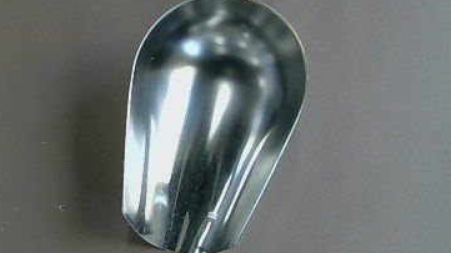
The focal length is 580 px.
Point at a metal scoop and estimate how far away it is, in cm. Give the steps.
Position in the image: (218, 85)
Edges: (137, 56), (305, 86)
Size in the image = √((305 − 137)² + (86 − 56)²) = 171 px
Actual size ≈ 9.5 cm
Distance = focal length × actual size ÷ size in the image = 580 × 9.5 ÷ 171 = 32.2 cm
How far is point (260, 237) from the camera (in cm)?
34.7
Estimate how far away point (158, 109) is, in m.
0.332
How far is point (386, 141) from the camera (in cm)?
35.1
